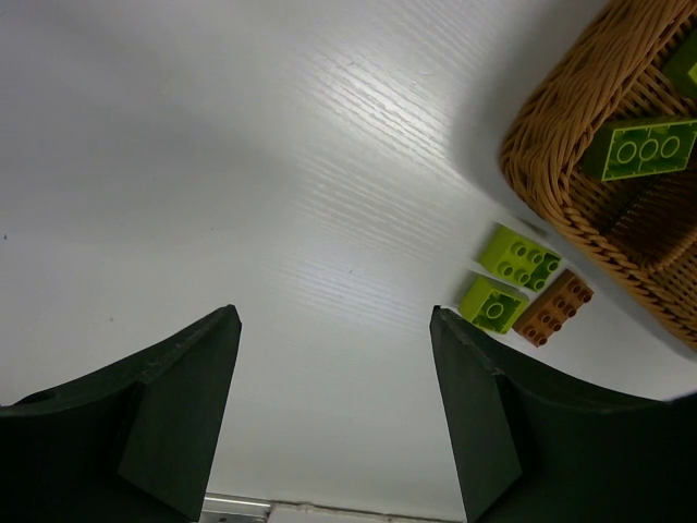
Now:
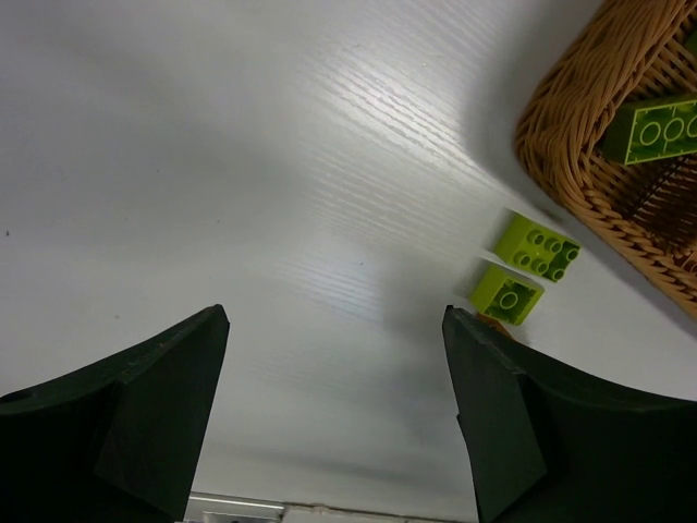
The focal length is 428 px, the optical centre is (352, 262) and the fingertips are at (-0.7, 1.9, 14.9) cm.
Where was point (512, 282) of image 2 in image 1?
[498, 293]
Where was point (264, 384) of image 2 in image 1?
[257, 384]
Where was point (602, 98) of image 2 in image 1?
[582, 122]
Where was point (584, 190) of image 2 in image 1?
[563, 207]
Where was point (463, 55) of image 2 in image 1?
[452, 74]
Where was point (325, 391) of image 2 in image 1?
[316, 393]
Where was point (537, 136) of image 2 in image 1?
[521, 154]
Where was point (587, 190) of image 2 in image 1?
[566, 207]
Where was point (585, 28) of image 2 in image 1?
[568, 52]
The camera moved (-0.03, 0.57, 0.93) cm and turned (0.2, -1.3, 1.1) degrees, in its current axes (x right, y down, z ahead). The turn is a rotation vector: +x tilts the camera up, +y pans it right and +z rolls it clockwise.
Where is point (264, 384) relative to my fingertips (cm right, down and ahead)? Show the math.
In image 1: (257, 384)
Lens distortion: small
With the camera's turn undone = (257, 384) rotated by (-0.2, 1.3, -1.1) degrees = (269, 387)
Parallax in x = 269 - 264 = 5 px, too small to triangulate
Estimated depth ~ 30.1 cm
Right of the camera = (x - centre x) * depth / focal length = (264 - 352) * 30.1 / 428 = -6.2 cm
Down from the camera = (y - centre y) * depth / focal length = (384 - 262) * 30.1 / 428 = 8.6 cm
From the fingertips = (right, down, depth) - fingertips = (-6.2, 8.6, 30.1) - (-0.7, 1.9, 14.9) = (-5.5, 6.7, 15.2) cm
Would the fingertips close on that exact spot? no
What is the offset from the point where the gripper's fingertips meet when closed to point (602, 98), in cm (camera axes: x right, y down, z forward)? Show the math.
In image 1: (582, 122)
Lens distortion: small
With the camera's turn undone = (582, 122) rotated by (-0.2, 1.3, -1.1) degrees = (592, 117)
Parallax in y = 117 - 98 = 19 px
Pixels from centre = 117 - 262 = -145 px
Depth = (focal length * move down - pixels from centre * move ahead) / parallax = (428 * 0.57 - (-145) * 0.93) / 19 = (243.96 - (-134.85)) / 19 = 378.81 / 19 = 19.9 cm
Right of the camera ~ 11.8 cm
Down from the camera ~ -7.7 cm
From the fingertips = (right, down, depth) - fingertips = (11.8, -7.7, 19.9) - (-0.7, 1.9, 14.9) = (12.5, -9.6, 5.0) cm
Would the fingertips close on that exact spot? no
